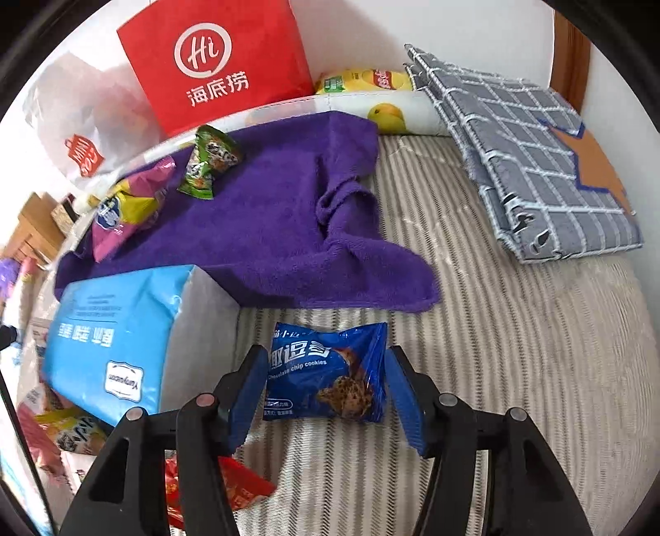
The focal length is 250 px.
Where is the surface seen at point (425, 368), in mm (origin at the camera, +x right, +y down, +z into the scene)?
(52, 43, 121)

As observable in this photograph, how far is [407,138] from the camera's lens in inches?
9.67

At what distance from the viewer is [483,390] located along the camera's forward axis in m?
0.11

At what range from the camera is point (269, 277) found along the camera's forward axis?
12.5cm

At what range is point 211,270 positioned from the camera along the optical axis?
0.409 ft

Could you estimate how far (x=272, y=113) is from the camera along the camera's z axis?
233 mm

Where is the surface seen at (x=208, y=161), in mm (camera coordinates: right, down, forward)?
(-115, -122, 208)

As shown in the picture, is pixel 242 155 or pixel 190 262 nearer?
pixel 190 262

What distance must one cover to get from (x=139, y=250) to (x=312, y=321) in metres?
0.20

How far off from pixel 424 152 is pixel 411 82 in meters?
0.15

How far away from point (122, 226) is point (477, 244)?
310 mm

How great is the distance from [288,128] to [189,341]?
238 mm

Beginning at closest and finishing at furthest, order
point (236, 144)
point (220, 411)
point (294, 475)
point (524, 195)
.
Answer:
point (220, 411), point (294, 475), point (524, 195), point (236, 144)

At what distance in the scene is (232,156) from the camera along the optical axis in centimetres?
23.3

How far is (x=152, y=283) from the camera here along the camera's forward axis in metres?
0.10

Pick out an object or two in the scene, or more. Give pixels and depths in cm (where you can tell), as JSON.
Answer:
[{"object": "red paper bag", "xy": [215, 62]}, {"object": "grey checked cloth", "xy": [536, 173]}, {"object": "green snack packet", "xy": [208, 163], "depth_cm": 20.8}, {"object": "blue chocolate chip cookie packet", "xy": [326, 371], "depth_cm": 11.1}, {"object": "purple towel", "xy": [264, 215], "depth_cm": 19.2}, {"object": "blue tissue pack", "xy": [120, 330], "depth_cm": 8.8}]

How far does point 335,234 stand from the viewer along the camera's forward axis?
12.7cm

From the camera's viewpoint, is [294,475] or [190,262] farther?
[190,262]
